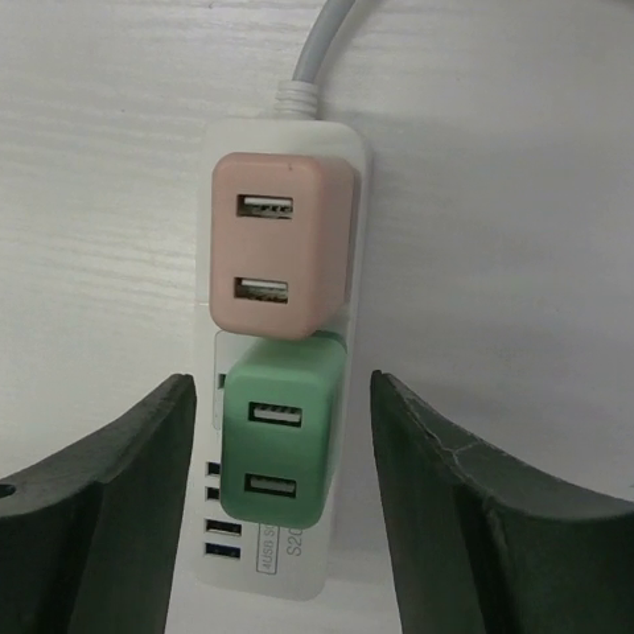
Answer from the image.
Q: Counting pixel rows from the top of the image, which of the green plug or the white power strip has the higher row index?
A: The white power strip
Q: In a coordinate system for this image where y increases upward, would the white power strip get a higher y value than the green plug?
A: No
Q: If this photo were converted to a disparity image with closer points shown lighter, which would be lighter, the green plug or the white power strip?
A: The green plug
